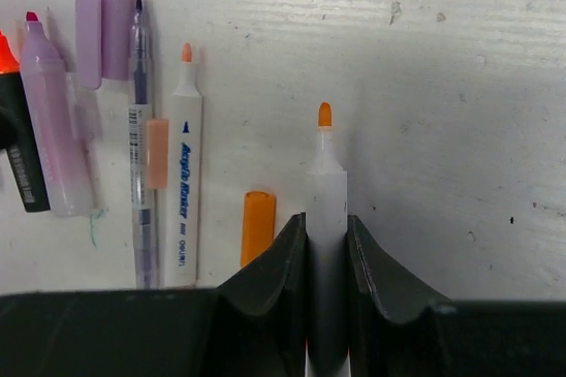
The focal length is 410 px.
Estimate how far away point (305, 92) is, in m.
0.151
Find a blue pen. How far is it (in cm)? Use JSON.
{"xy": [147, 258], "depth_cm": 19.3}
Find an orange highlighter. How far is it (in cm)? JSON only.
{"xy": [8, 96], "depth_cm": 20.3}
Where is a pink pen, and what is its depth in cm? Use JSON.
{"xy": [40, 65], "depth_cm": 19.4}
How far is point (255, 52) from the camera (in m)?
0.157
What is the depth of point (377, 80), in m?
0.139
